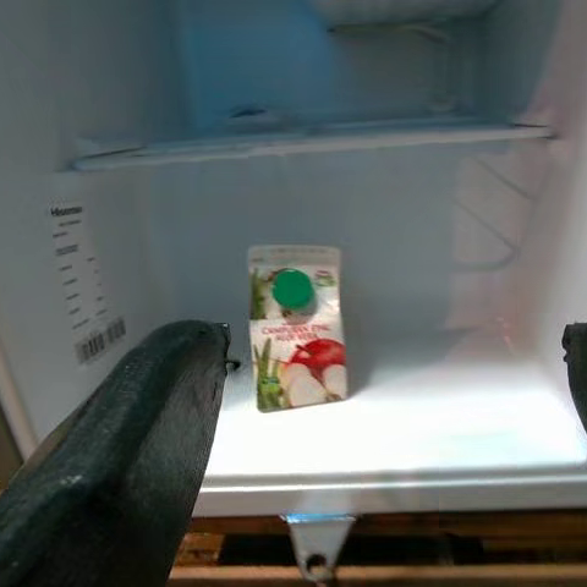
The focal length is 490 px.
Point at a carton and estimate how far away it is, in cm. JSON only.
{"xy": [294, 325], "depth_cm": 35.8}
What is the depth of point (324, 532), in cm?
30.5
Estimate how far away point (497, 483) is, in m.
0.29
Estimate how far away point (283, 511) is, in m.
0.31
